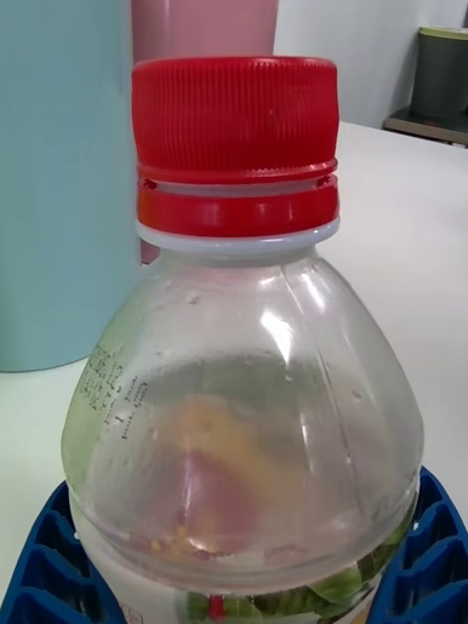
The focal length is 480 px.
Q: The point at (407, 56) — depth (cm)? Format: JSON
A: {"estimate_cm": 137.2}
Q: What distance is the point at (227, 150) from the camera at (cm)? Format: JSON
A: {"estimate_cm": 8.6}
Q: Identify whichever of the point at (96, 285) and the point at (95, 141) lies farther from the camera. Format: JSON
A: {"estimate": "point at (96, 285)"}
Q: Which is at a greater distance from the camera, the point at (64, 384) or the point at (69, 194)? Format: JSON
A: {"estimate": "point at (64, 384)"}
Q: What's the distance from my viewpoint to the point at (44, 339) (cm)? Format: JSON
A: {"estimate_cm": 30.0}
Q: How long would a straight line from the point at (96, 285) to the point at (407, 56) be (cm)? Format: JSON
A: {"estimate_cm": 143.8}
